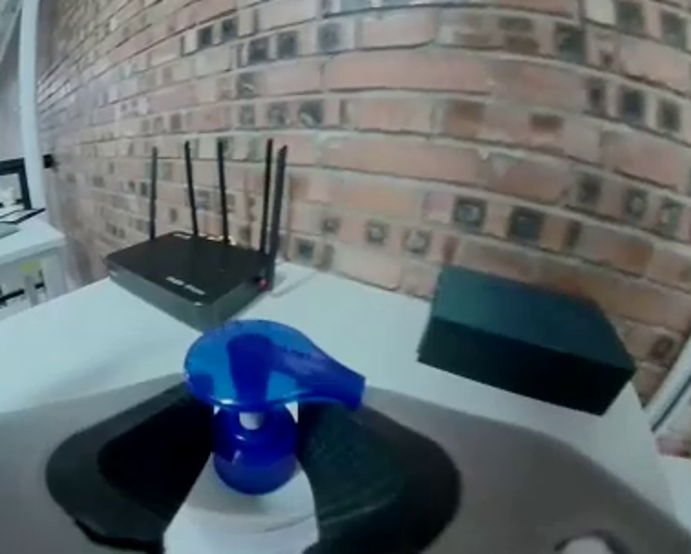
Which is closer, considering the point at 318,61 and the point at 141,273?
the point at 141,273

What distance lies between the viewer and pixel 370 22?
0.313m

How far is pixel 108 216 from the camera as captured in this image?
0.745 meters

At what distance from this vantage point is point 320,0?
12.27 inches

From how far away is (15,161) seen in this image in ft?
2.175

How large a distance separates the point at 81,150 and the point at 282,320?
114.7 centimetres

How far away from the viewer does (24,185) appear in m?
0.698

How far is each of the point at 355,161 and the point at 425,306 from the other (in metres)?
0.243

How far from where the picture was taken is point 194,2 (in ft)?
1.158

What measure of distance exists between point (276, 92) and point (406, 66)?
21.5 cm

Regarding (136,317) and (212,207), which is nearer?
(136,317)

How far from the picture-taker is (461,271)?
1.307 ft

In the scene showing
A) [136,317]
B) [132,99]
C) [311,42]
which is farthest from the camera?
[132,99]

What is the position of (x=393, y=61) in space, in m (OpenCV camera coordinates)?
(0.086, -0.291, 0.330)

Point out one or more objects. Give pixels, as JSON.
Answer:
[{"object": "bottle", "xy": [249, 448]}]

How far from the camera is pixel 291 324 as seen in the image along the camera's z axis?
35.5 cm

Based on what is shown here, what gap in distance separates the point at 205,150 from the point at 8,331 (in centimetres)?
49.1

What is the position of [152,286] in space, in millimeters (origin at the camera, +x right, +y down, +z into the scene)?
(-245, 19, 301)
